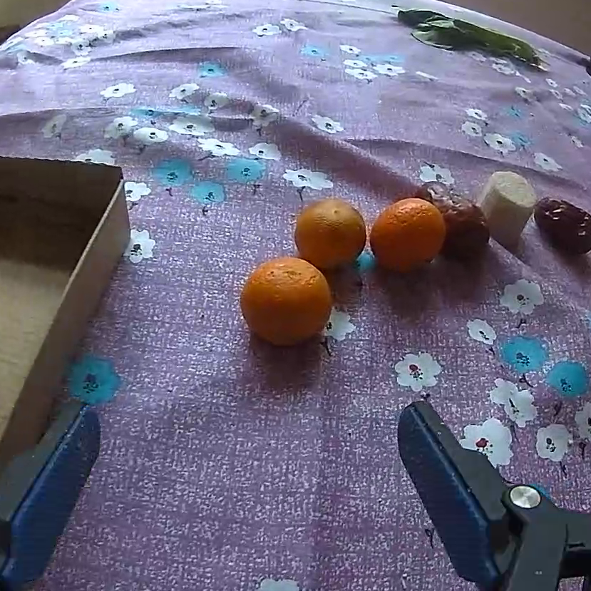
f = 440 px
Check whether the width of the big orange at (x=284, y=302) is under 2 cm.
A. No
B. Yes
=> A.
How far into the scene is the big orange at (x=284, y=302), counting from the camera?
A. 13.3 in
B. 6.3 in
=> B.
